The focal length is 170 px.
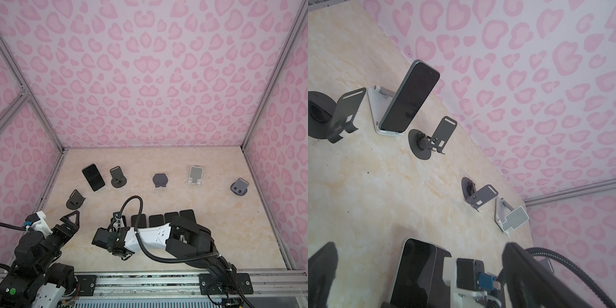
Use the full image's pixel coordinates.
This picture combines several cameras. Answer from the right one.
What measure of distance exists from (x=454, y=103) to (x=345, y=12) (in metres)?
0.437

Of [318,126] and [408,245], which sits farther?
[408,245]

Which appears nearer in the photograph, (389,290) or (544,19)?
(389,290)

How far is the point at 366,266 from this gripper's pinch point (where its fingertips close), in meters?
0.214

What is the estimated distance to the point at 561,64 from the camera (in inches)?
24.45

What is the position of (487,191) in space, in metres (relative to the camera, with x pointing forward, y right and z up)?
(0.529, 0.066, -0.100)

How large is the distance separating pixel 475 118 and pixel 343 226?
0.615m

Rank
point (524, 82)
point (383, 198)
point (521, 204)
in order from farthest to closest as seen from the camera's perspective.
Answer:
point (521, 204) > point (524, 82) > point (383, 198)

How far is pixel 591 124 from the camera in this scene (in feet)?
2.496

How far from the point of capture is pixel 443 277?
0.227m

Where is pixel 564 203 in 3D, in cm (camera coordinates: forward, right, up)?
(100.2, 48.4, -23.0)

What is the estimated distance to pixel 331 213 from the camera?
0.213 m

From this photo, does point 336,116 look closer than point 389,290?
Yes

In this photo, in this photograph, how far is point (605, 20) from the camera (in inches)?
21.86

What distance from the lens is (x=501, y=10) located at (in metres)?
0.520

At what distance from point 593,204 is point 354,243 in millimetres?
1023

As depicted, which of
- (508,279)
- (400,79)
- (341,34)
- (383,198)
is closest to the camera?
(508,279)

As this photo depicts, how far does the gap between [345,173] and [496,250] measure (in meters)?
0.517

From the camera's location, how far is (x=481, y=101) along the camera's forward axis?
695 millimetres

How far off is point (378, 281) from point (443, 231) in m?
0.185

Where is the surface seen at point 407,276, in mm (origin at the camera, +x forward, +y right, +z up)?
(281, -93, -197)

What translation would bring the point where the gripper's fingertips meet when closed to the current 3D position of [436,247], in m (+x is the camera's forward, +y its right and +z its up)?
(0.267, -0.032, -0.132)

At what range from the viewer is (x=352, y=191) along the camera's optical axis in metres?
0.250

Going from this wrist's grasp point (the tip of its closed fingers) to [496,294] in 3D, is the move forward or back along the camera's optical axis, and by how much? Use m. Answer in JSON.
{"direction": "forward", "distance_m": 0.128}

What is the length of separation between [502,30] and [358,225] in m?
0.606

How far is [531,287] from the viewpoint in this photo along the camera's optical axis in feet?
0.273

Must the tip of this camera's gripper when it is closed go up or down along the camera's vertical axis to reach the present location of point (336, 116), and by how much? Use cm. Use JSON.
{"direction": "up", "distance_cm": 10.1}
